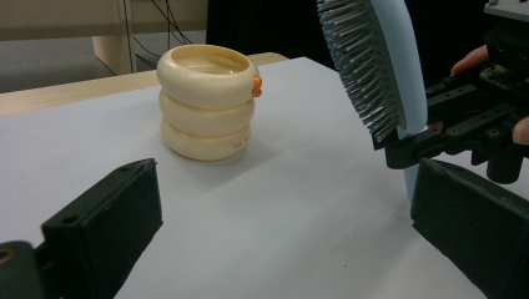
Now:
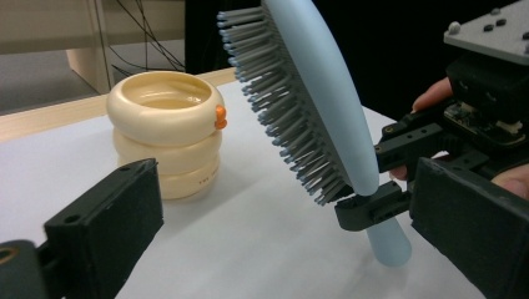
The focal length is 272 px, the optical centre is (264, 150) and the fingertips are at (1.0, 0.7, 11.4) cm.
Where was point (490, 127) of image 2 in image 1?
[520, 84]
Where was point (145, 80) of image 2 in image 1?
[188, 52]
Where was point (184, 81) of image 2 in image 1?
[221, 55]
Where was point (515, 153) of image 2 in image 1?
out of view
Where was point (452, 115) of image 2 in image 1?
[486, 76]
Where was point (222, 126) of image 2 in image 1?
[258, 95]
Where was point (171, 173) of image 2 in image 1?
[209, 136]
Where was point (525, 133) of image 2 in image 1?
out of view
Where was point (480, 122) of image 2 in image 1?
[512, 80]
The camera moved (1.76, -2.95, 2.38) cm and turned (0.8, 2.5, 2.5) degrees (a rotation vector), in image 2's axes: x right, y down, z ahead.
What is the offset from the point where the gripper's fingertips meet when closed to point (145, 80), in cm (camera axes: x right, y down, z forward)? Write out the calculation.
Same point in image 1: (188, 52)
Lens distortion: small
Without the rotation = (188, 52) rotated by (-0.8, -2.5, -2.5) degrees = (171, 59)
Parallax in x = 171 − 145 = 26 px
Pixels from centre = 171 − 264 = -93 px
Depth = (focal length × move right − pixels from centre × move ahead) ÷ parallax = (272 × 1.76 − (-93) × 2.38) ÷ 26 = (478.72 − (-221.34)) ÷ 26 = 700.06 ÷ 26 = 26.9 cm
Right of the camera ≈ -11.9 cm
Down from the camera ≈ -7.0 cm
From the fingertips = (right, down, depth) − fingertips = (-11.9, -7.0, 26.9) − (1.0, 0.7, 11.4) = (-12.9, -7.7, 15.5) cm
Between the fingers? no
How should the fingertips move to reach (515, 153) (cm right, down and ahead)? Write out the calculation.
Same point in image 1: out of view, so can't triangulate
Depth ≈ 15.0 cm
Right of the camera ≈ 14.0 cm
Down from the camera ≈ 0.2 cm
From the fingertips = (right, down, depth) − fingertips = (14.0, 0.2, 15.0) − (1.0, 0.7, 11.4) = (13.0, -0.5, 3.6) cm
Between the fingers? no
